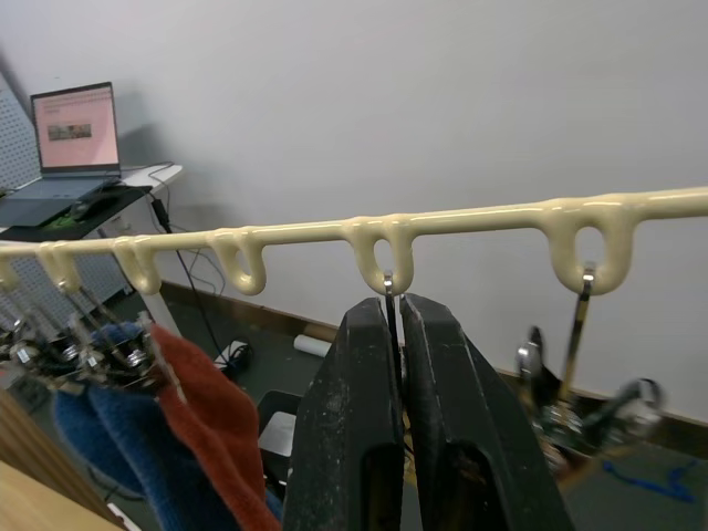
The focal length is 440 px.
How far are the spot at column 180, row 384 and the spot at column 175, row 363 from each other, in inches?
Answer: Roughly 0.3 in.
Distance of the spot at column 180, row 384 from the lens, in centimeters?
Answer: It's roughly 16.6 cm from the lens.
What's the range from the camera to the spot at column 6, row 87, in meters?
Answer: Roughly 1.300 m.
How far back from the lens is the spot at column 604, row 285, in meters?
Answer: 0.098 m, roughly.
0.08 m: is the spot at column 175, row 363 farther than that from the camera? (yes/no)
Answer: yes
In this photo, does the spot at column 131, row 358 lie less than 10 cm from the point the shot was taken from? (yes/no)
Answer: no
